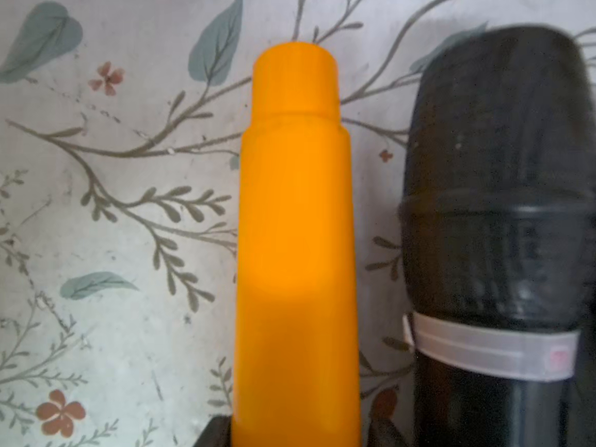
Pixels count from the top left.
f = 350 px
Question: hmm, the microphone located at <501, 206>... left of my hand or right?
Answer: Right.

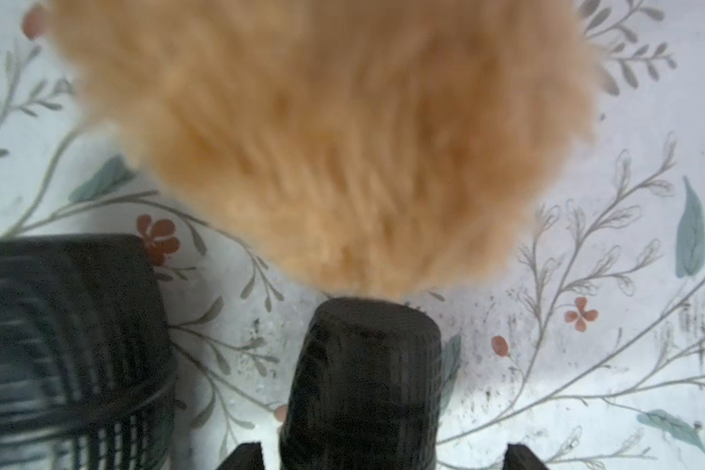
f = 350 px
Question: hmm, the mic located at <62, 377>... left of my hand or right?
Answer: Left.

